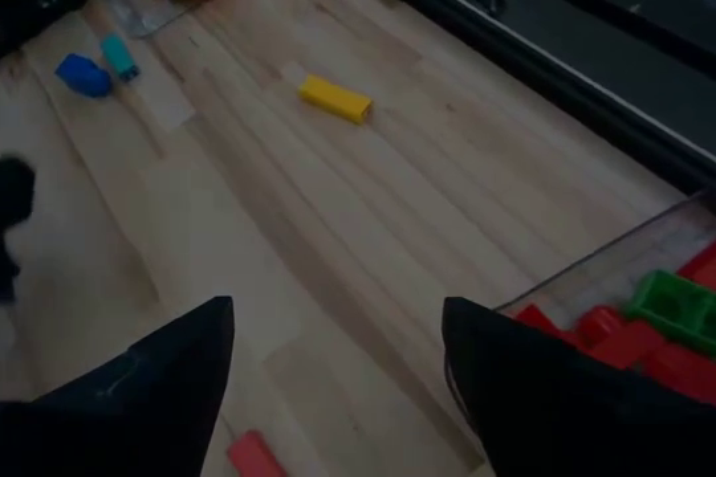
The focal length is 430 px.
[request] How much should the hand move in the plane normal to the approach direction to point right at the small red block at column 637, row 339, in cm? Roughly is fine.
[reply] It's 20 cm right and 10 cm down in the gripper's frame.
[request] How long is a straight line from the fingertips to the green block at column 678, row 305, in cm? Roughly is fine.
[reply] Looks like 28 cm.
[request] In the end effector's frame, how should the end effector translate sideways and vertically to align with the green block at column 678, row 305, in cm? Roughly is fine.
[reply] In the tool frame, pointing the fingers straight at the green block at column 678, row 305 calls for a shift of 23 cm right and 8 cm down.
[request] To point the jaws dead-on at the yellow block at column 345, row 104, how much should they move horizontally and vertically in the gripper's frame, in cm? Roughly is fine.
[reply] To line the gripper up with the yellow block at column 345, row 104 in its own frame, it should move 3 cm right and 3 cm up.
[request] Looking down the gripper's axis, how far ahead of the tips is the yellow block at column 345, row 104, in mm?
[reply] That'd be 339 mm.
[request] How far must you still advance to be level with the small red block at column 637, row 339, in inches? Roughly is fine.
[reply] Approximately 5 in.
